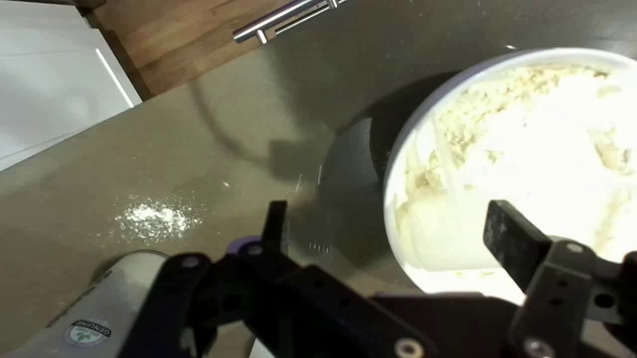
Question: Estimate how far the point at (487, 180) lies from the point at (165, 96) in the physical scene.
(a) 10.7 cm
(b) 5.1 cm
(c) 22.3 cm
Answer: c

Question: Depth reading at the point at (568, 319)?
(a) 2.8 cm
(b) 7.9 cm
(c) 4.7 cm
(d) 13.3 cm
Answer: b

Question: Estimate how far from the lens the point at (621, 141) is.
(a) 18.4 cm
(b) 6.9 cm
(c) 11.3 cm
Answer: a

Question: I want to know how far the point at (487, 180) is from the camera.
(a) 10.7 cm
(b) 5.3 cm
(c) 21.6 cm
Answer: c

